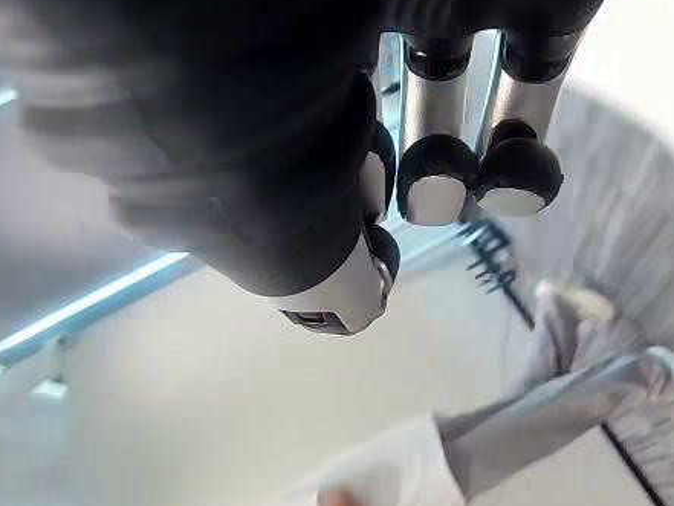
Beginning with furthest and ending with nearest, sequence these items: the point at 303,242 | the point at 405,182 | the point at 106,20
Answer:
the point at 405,182
the point at 303,242
the point at 106,20

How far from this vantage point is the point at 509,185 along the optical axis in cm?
12.2

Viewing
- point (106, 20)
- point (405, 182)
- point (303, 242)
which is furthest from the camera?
point (405, 182)

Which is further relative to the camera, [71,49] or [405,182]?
[405,182]

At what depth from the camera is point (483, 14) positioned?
86 mm

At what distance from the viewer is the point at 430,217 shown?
5.32 inches

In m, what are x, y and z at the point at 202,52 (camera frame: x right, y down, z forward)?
(-0.013, -0.019, 0.046)

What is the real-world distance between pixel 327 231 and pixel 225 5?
3.7 cm

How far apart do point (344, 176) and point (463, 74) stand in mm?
71

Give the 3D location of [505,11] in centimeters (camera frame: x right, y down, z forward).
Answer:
(3.2, -4.5, 8.7)

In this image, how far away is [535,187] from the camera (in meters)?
0.12

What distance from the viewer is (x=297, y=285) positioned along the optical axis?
0.271ft

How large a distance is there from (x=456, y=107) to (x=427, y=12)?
0.05 meters

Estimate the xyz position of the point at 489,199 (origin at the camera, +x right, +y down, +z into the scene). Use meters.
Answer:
(0.048, -0.017, 0.143)

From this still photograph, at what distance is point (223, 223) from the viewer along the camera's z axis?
0.06 m

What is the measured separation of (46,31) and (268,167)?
0.02m

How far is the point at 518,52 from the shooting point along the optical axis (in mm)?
113

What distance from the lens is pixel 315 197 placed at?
0.213ft

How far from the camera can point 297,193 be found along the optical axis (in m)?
0.06

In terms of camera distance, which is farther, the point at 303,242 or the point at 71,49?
the point at 303,242
